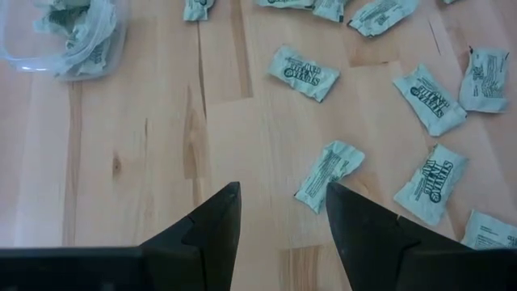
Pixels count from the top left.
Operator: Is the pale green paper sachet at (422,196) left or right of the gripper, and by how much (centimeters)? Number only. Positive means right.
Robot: 11.0
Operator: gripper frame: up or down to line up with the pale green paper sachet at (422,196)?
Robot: down
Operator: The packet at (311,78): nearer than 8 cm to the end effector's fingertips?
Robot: no
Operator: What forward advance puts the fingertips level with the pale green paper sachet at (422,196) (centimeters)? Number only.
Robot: 7.3
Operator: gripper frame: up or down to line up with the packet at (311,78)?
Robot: up
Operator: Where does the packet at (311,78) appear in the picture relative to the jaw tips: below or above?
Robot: above
